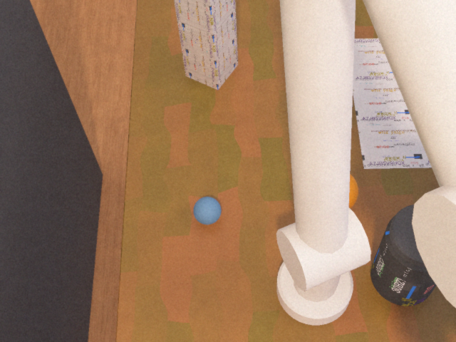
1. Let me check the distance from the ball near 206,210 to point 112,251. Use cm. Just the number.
107.6
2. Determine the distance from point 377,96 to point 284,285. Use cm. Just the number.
41.0
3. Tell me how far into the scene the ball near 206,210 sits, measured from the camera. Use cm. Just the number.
86.0
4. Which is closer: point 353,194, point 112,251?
point 353,194
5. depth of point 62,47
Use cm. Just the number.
238.6
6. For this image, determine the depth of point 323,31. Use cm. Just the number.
45.5
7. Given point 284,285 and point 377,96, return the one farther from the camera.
point 377,96
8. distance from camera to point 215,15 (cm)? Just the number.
90.8
